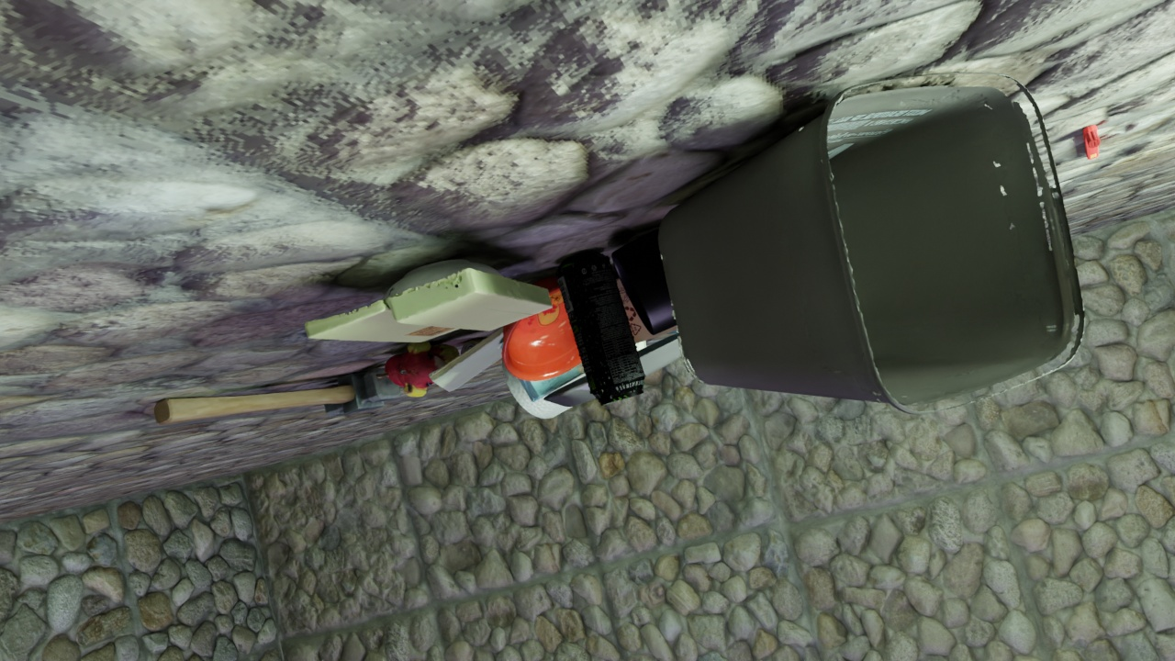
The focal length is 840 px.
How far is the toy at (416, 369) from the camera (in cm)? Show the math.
Opposite edges: (446, 344), (404, 394)
Physical size ~ 8.2 cm
Size in pixels = sqrt((446 - 404)**2 + (394 - 344)**2) = 65 px
Depth = focal length * physical size / size in pixels = 840 * 8.2 / 65 = 106.0 cm
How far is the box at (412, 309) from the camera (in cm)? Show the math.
Opposite edges: (305, 328), (548, 290)
Physical size ~ 19.4 cm
Size in pixels = sqrt((548 - 305)**2 + (328 - 290)**2) = 246 px
Depth = focal length * physical size / size in pixels = 840 * 19.4 / 246 = 66.2 cm
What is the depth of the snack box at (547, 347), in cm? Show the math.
Opposite edges: (543, 282), (573, 381)
Physical size ~ 11.5 cm
Size in pixels = sqrt((573 - 543)**2 + (381 - 282)**2) = 103 px
Depth = focal length * physical size / size in pixels = 840 * 11.5 / 103 = 93.8 cm
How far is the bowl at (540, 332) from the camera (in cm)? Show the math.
Opposite edges: (543, 281), (570, 370)
Physical size ~ 9.6 cm
Size in pixels = sqrt((570 - 543)**2 + (370 - 281)**2) = 93 px
Depth = focal length * physical size / size in pixels = 840 * 9.6 / 93 = 86.7 cm
